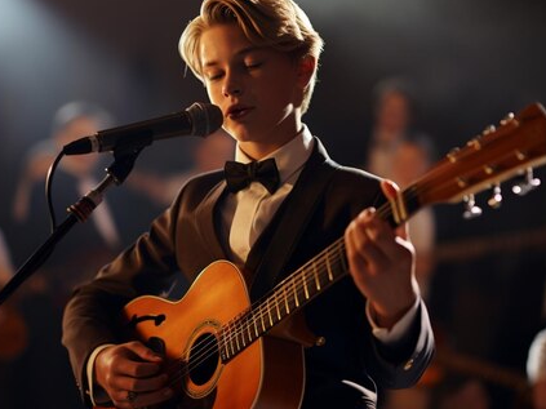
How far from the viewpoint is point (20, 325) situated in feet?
17.9

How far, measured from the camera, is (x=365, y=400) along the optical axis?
2102 millimetres

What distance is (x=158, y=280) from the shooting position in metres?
2.61

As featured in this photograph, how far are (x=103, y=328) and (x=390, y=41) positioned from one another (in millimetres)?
5616

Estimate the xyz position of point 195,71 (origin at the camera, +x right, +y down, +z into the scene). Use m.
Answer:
(-0.19, -0.33, 2.53)

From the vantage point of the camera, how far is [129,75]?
763 centimetres

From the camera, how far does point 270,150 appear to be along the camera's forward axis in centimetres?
235

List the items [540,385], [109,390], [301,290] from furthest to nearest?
[540,385] → [109,390] → [301,290]

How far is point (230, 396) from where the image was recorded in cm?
205

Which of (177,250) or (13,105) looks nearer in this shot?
(177,250)

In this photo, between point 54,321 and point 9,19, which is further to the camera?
point 9,19

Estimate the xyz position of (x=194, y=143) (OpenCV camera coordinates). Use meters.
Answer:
(-0.53, -0.41, 6.79)

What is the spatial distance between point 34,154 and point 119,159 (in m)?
4.26

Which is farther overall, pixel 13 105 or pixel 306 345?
pixel 13 105

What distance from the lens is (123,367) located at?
2.31m

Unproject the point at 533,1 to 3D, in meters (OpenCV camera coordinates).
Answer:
(1.93, -1.50, 7.43)

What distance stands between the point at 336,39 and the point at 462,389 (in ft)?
9.37

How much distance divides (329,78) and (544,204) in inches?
73.4

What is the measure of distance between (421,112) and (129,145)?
4.75 meters

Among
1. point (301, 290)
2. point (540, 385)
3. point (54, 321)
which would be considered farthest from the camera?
point (54, 321)

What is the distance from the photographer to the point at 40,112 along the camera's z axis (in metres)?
7.72

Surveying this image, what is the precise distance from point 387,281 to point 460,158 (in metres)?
0.28

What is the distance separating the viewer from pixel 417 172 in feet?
19.5
